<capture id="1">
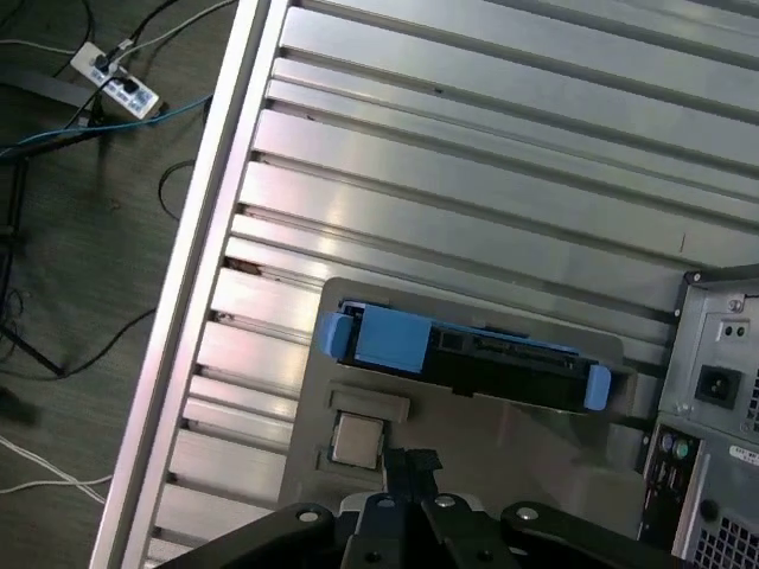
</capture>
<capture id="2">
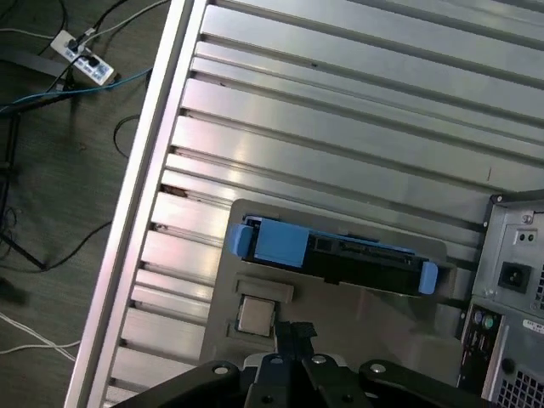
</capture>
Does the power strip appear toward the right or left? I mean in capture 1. Left.
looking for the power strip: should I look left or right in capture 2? Left.
